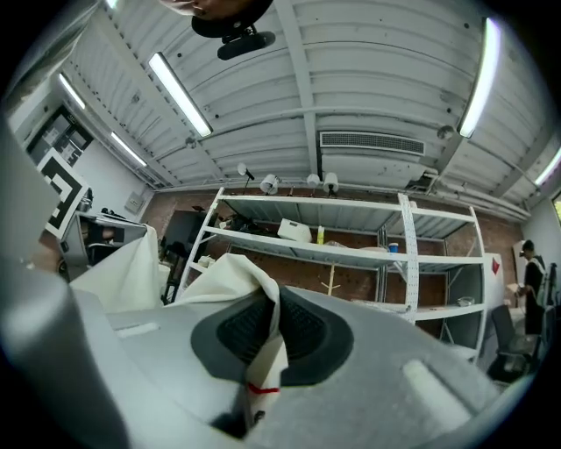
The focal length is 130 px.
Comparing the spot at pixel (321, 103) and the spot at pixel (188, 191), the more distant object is the spot at pixel (188, 191).
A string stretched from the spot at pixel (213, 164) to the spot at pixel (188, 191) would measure 1.2 m.
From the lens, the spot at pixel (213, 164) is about 2.4 m away.
